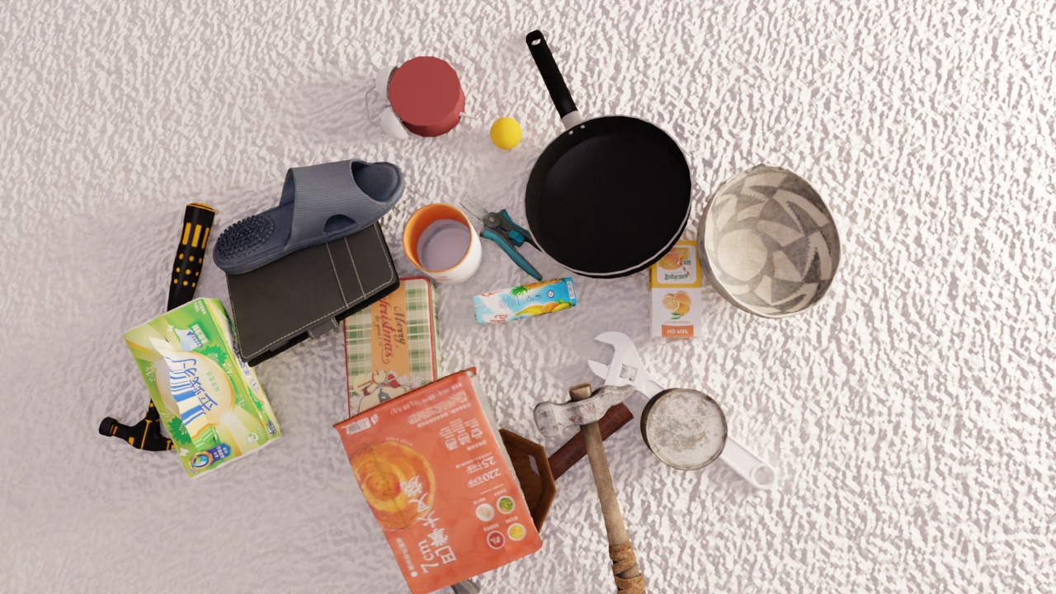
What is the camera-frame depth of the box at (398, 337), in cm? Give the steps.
Edges: (426, 278), (350, 415)
Actual size parallel to the image plane ≈ 19.2 cm
Size in pixels = sqrt((426 - 350)^2 + (415 - 278)^2) = 157 px
Focal length ≈ 760 px
Depth = focal length * actual size / size in pixels = 760 * 19.2 / 157 = 92.9 cm
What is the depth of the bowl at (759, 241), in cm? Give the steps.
Edges: (768, 166), (768, 318)
Actual size parallel to the image plane ≈ 17.9 cm
Size in pixels = 318 - 166 = 152 px
Depth = focal length * actual size / size in pixels = 760 * 17.9 / 152 = 89.5 cm
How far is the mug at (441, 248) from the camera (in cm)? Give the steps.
Edges: (441, 202), (441, 282)
Actual size parallel to the image plane ≈ 9.6 cm
Size in pixels = 282 - 202 = 80 px
Depth = focal length * actual size / size in pixels = 760 * 9.6 / 80 = 91.2 cm
